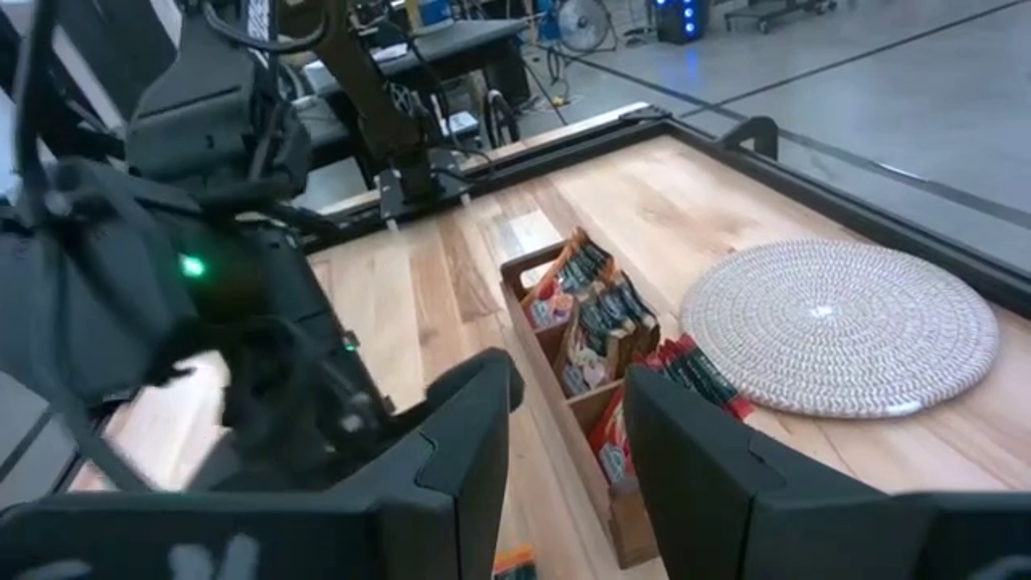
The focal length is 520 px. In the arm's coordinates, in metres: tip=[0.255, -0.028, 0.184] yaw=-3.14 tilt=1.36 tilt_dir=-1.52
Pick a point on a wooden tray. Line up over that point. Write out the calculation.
Wooden tray: pixel (617, 501)
Spot straight below the gripper: below the image
Offset right in the image ~ 0.007 m
Offset up in the image ~ 0.074 m
Image right, in the arm's axes = (cos(yaw), sin(yaw)) = (cos(-3.14), sin(-3.14)) = (-1.000, -0.002)
Image up, in the arm's axes = (-sin(yaw), cos(yaw)) = (0.002, -1.000)
Move = offset right * image right + offset up * image up = 0.007 * (-1.000, -0.002) + 0.074 * (0.002, -1.000) = (-0.007, -0.074) m
Target = tip + move = (0.255, -0.028) + (-0.007, -0.074) = (0.248, -0.102) m
Distance to move = sqrt((-0.007)**2 + (-0.074)**2) = 0.074 m
Lined up before the move (within 0.02 m)? 0.074 >= 0.02, so no
